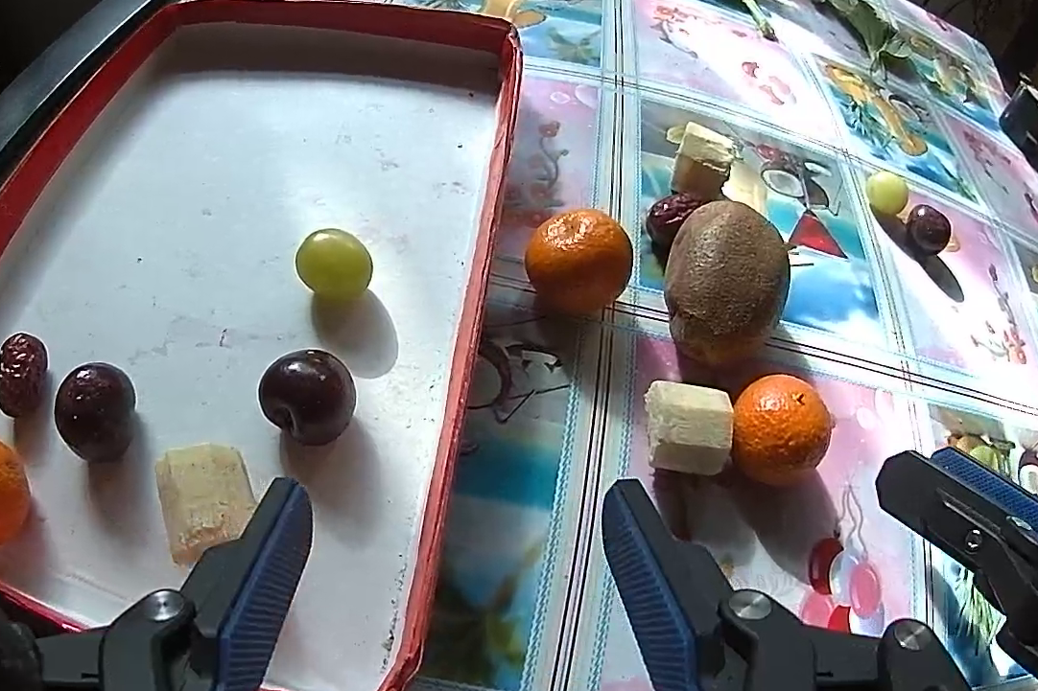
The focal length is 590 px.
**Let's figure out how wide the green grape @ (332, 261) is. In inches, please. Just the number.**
1.0

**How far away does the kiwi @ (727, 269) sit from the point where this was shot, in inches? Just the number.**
6.9

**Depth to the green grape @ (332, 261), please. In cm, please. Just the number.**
18.4

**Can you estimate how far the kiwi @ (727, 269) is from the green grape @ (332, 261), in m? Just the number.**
0.126

